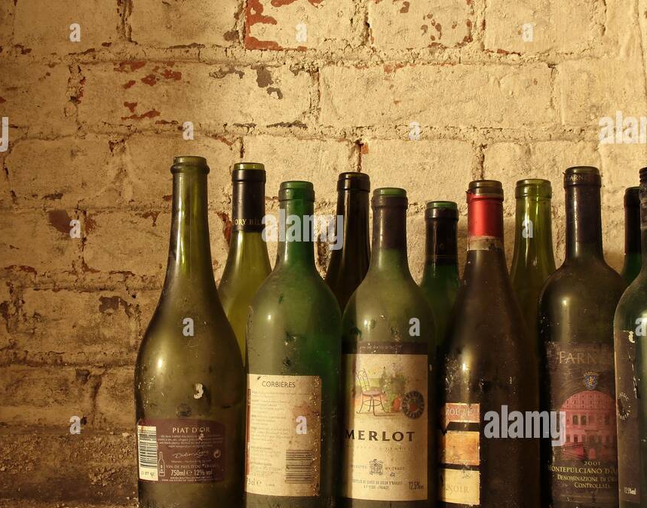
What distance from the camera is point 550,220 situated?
1235 mm

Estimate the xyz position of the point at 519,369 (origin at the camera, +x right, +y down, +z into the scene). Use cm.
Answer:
(23, 14, 104)

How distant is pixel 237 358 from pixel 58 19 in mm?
634

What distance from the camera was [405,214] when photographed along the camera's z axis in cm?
107

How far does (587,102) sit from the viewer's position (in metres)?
1.31

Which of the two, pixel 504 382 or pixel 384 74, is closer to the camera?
pixel 504 382

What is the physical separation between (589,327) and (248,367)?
1.36 ft

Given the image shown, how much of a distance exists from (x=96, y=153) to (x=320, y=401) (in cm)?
56

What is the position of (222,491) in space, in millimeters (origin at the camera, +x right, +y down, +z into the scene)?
(-124, 292, 1051)

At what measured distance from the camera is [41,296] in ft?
4.29

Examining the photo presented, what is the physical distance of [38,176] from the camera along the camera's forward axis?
132cm

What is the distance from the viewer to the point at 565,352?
1.04m

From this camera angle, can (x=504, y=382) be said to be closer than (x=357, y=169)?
Yes

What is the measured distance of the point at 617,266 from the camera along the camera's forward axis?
1273 mm

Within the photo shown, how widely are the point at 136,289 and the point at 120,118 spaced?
0.27 meters

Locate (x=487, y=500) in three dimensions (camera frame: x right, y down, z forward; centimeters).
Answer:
(19, 29, 101)

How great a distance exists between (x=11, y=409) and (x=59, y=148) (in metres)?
0.41

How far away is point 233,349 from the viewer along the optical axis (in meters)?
1.11

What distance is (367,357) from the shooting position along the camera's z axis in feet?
3.37

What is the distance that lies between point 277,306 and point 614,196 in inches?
22.0

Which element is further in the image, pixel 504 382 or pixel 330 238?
pixel 330 238
